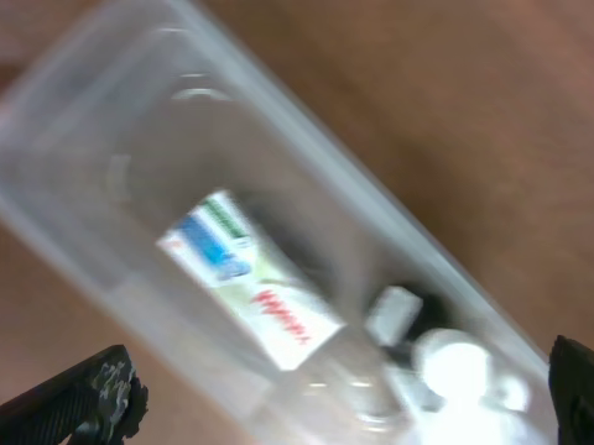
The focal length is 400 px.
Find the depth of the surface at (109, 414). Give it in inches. 3.4in
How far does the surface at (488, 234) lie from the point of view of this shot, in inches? 11.9in
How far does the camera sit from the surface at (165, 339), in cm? 30.2cm
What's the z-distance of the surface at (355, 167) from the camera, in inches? 11.7in
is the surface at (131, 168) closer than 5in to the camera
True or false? false
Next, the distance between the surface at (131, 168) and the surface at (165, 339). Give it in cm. 12.6cm
